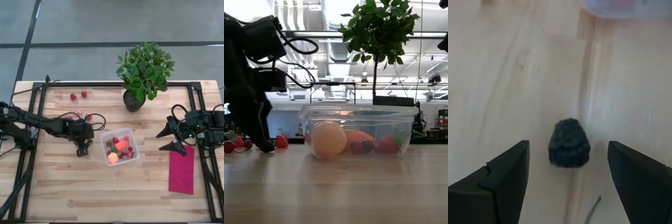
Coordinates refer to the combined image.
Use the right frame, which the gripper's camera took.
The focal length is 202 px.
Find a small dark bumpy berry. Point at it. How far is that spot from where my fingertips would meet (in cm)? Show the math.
Where the fingertips would meet: at (569, 149), depth ≈ 11.0 cm
Small dark bumpy berry: at (569, 143), depth ≈ 11.1 cm
Ahead = object depth - fingertip depth = 11.1 - 11.0 = 0.1 cm
Right of the fingertips ≈ 0.0 cm
Down from the fingertips ≈ -0.3 cm
Distance = √(ahead² + right² + down²) = √(0.1² + 0.0² + (-0.3)²) = 0.3 cm
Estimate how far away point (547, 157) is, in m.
0.123
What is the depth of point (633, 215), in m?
0.081
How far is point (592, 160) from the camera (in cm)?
12.2
